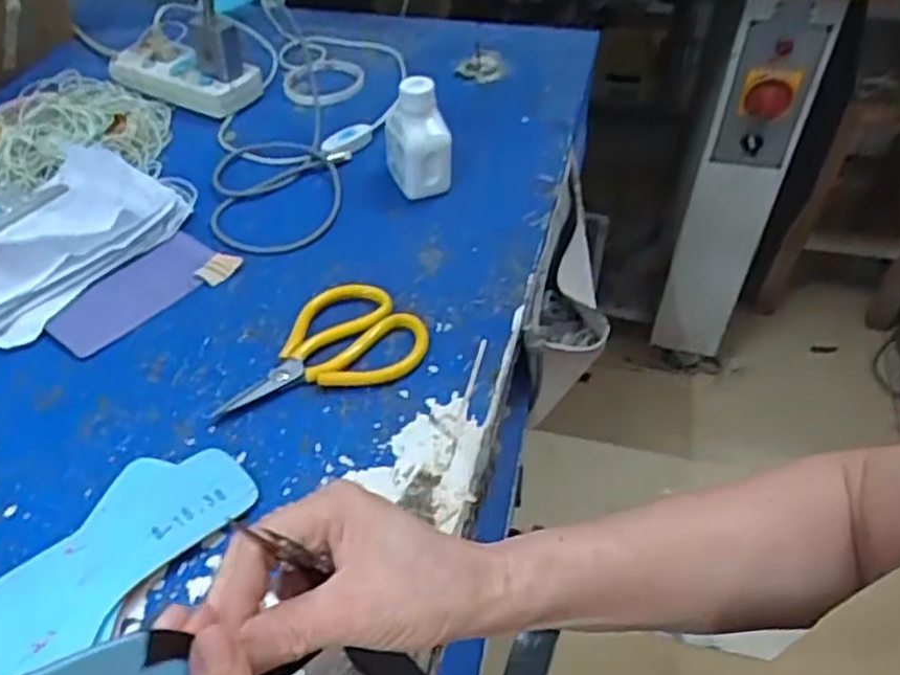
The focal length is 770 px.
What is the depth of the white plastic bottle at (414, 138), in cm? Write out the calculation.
Edge pixels: (417, 75), (417, 200)
Actual span ≈ 11.1 cm
Span in pixels = 200 - 75 = 125 px
Distance = focal length · actual span / span in pixels = 770 · 11.1 / 125 = 68.4 cm
